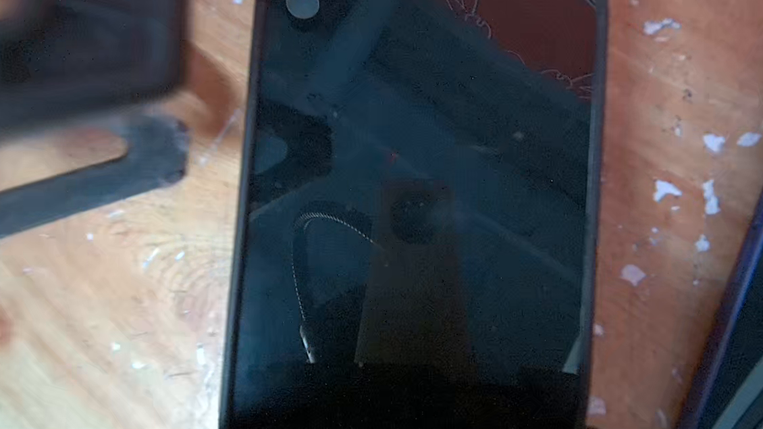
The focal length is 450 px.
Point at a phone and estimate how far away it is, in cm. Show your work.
Pixel: (409, 317)
Edges: (234, 269), (592, 289)
Size in pixels = √((592 - 234)² + (289 - 269)²) = 359 px
True size ≈ 7.4 cm
Depth = focal length · true size / size in pixels = 450 · 7.4 / 359 = 9.3 cm
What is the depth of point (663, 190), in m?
0.124
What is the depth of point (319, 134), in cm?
9.6
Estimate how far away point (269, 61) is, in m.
0.097
